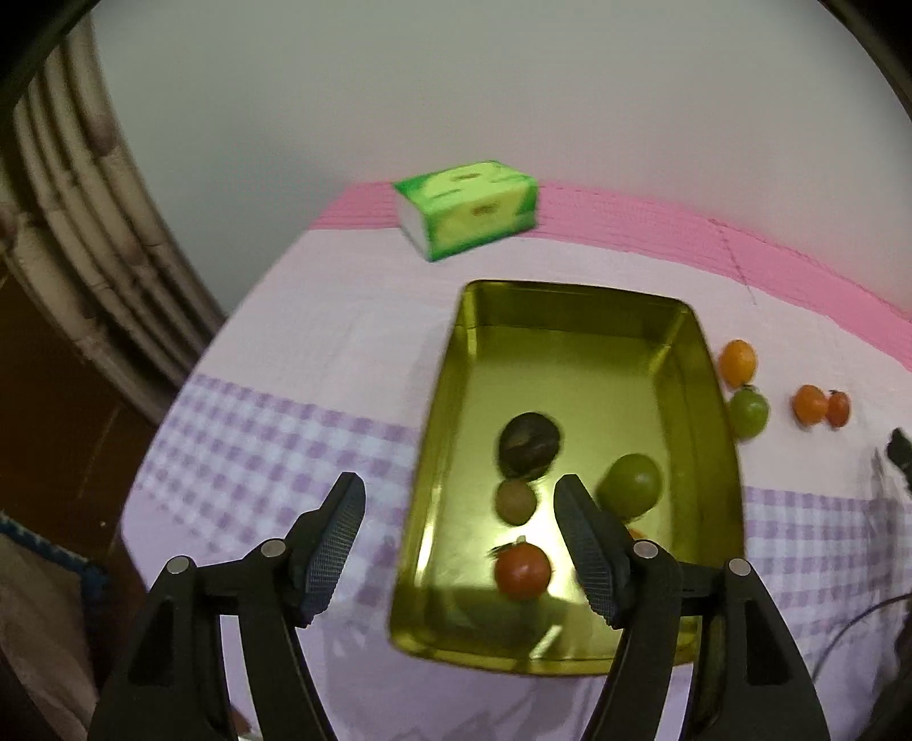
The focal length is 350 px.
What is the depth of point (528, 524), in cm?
18.9
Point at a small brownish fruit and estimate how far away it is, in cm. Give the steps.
Pixel: (516, 501)
Edge pixels: (493, 503), (537, 503)
Size in the image = 537 − 493 = 44 px
Actual size ≈ 2.4 cm
Distance from the camera = focal length × actual size / size in the image = 350 × 2.4 / 44 = 19.1 cm
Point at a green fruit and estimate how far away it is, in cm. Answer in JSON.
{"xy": [632, 484], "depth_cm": 16.6}
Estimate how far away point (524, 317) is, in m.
0.260
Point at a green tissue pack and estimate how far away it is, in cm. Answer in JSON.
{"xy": [467, 208], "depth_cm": 30.6}
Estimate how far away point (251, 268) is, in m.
0.732
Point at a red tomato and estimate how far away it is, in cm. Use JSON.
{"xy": [522, 570], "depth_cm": 15.3}
